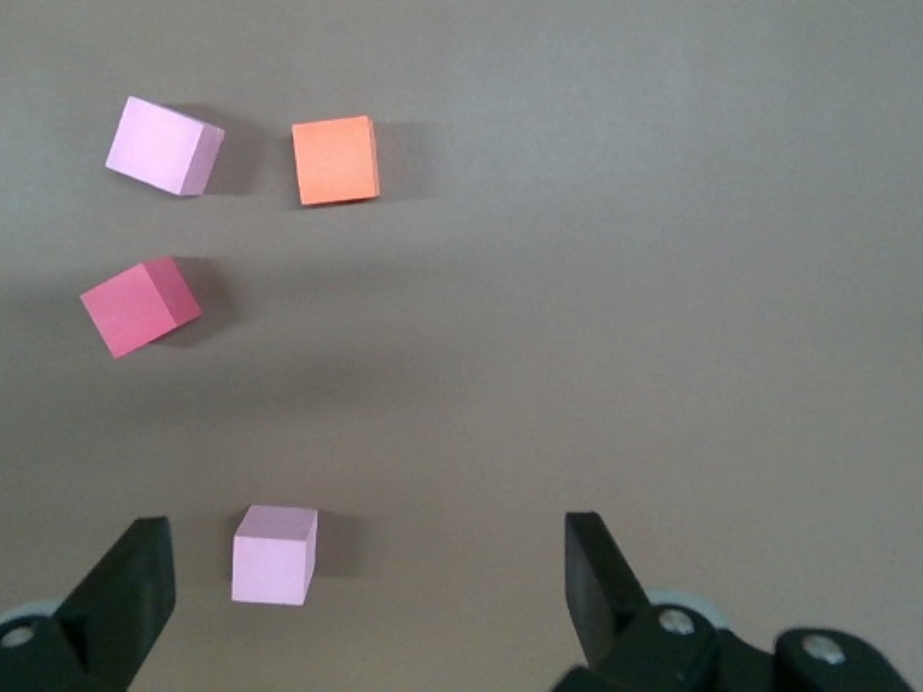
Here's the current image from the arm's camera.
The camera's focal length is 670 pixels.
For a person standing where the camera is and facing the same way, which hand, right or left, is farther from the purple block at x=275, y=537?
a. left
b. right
b.

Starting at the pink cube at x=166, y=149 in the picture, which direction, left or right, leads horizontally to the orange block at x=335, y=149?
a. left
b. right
b.

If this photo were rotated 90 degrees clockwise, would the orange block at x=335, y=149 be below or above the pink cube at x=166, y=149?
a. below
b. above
a.

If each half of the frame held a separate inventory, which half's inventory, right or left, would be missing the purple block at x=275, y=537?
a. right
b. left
a.

